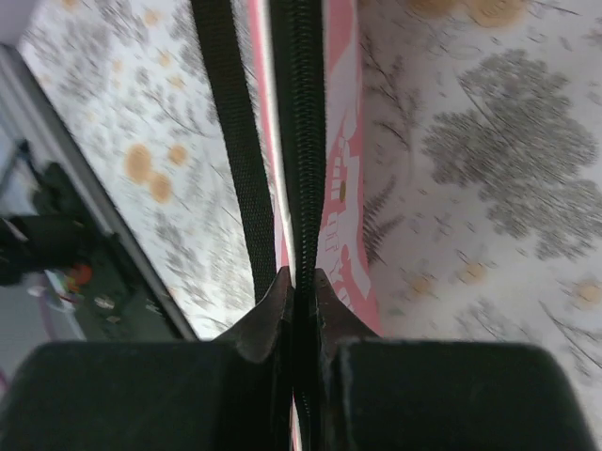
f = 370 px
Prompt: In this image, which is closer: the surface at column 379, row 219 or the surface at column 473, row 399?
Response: The surface at column 473, row 399

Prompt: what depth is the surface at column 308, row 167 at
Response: Approx. 10.9 centimeters

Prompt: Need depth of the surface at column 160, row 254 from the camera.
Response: Approx. 36.6 centimeters

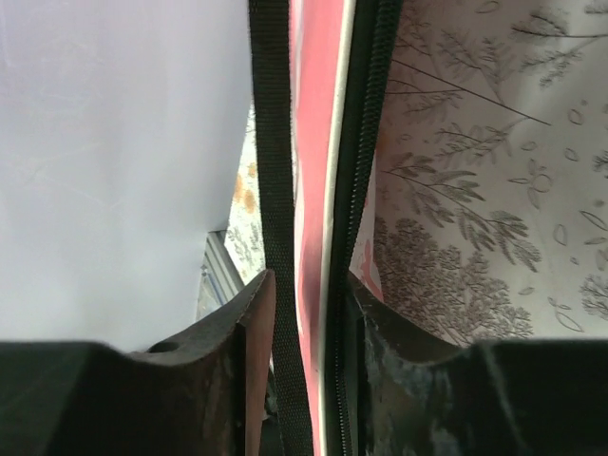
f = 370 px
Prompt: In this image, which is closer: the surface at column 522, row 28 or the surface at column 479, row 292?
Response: The surface at column 522, row 28

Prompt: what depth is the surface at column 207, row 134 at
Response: Approx. 46.1 centimeters

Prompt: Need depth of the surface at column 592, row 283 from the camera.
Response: Approx. 15.3 centimeters

